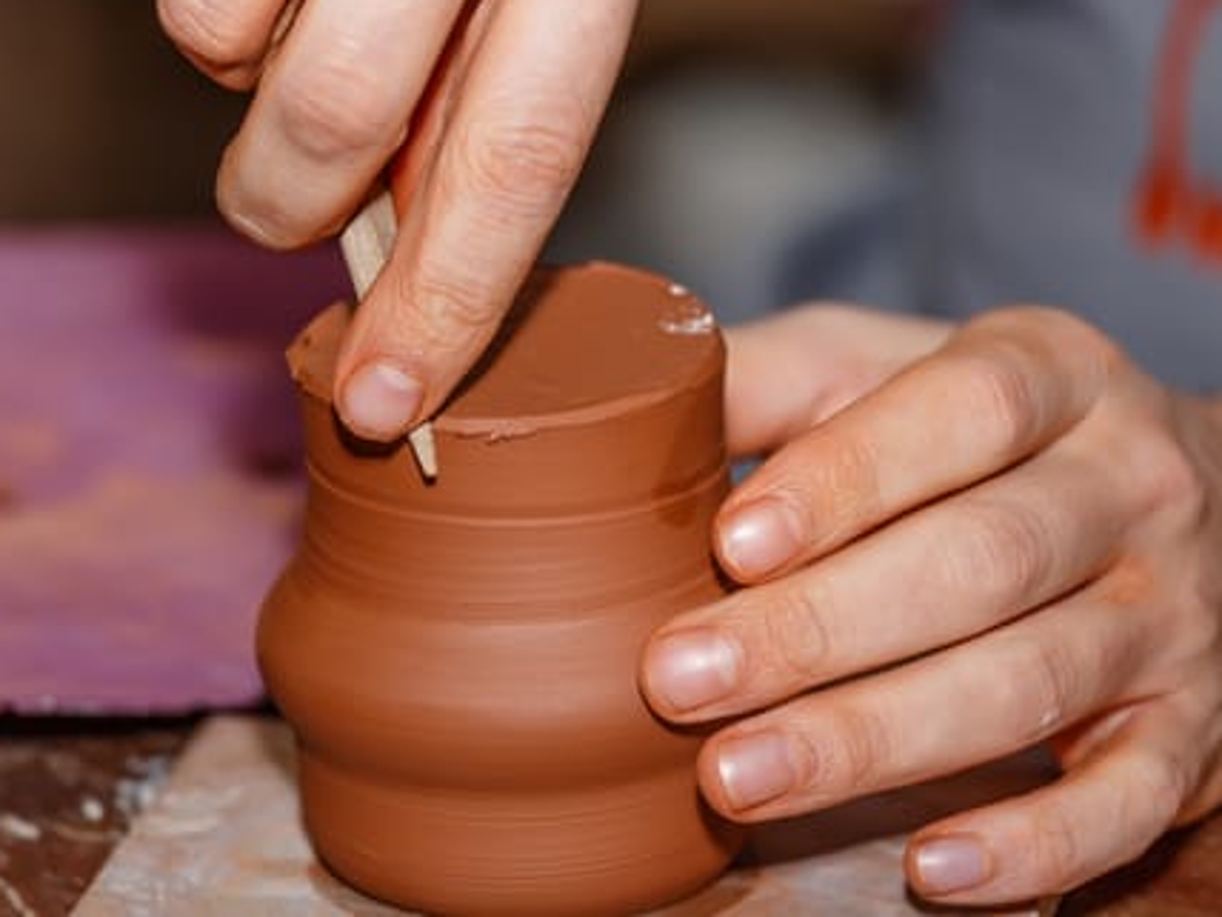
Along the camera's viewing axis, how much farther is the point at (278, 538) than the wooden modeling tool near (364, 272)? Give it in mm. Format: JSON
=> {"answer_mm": 153}
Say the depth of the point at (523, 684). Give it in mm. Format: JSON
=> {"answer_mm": 570}
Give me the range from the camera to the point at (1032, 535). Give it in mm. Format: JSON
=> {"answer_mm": 598}
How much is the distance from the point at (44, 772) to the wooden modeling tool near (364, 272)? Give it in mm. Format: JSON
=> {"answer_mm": 125}
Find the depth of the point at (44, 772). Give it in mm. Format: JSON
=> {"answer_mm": 647}
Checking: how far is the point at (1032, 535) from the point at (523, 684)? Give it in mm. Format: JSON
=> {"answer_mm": 92}
